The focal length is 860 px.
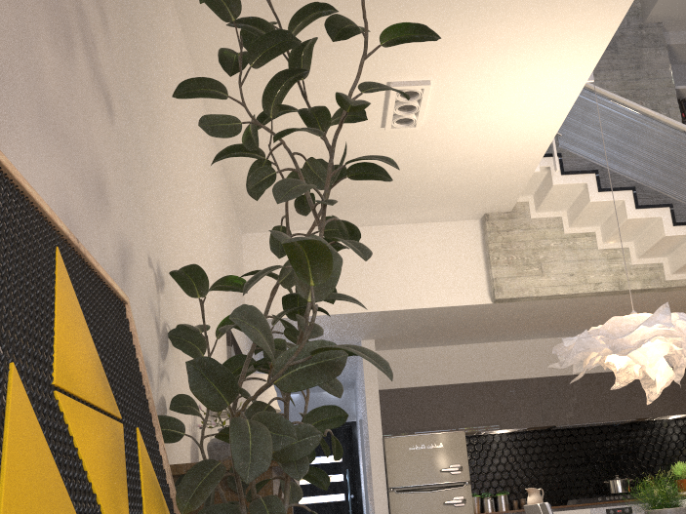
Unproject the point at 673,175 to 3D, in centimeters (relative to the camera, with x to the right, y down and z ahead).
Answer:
(278, -69, 711)

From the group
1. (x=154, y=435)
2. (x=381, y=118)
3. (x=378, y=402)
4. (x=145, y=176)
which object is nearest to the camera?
(x=154, y=435)

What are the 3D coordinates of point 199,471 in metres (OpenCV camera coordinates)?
(-0.38, 0.57, 2.29)

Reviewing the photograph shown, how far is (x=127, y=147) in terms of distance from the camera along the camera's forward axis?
3087 millimetres

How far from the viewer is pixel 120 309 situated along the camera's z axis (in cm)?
247

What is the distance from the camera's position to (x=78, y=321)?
6.11ft

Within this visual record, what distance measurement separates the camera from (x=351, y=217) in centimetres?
782

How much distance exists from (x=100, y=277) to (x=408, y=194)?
524 centimetres

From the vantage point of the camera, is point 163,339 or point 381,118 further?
point 381,118

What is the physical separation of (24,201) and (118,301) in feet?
2.49

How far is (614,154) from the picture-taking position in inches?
282

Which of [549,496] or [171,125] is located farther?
[549,496]

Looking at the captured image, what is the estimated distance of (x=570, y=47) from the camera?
5179mm

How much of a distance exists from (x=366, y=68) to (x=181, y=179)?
4.96ft

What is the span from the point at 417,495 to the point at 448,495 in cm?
31

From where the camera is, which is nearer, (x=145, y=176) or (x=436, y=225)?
(x=145, y=176)

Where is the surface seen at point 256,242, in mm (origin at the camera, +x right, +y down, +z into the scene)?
(-794, -133, 8007)

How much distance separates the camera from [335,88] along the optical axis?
5491 mm

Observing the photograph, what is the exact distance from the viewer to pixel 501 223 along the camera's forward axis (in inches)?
311

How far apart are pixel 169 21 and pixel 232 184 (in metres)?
2.65

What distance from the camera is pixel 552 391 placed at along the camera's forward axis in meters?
9.16

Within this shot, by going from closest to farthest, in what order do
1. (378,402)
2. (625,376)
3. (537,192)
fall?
(625,376) → (537,192) → (378,402)

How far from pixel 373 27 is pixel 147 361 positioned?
2.51 m
